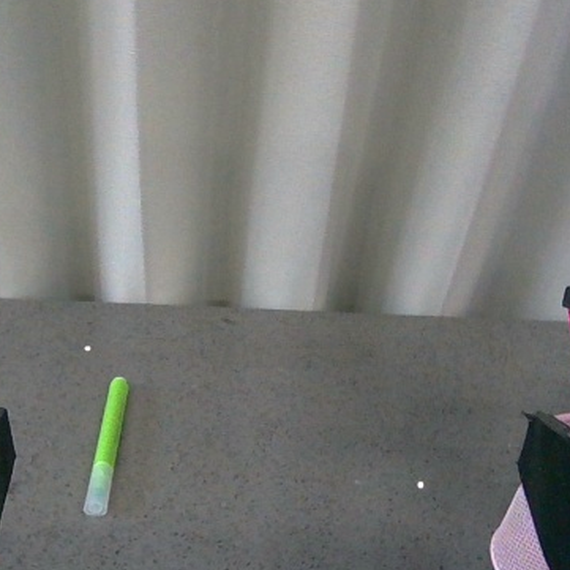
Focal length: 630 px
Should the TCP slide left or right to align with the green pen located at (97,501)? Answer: Left.
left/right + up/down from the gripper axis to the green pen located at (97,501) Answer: 81 millimeters to the left, 264 millimeters down.
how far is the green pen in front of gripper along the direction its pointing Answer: Roughly 230 millimeters.
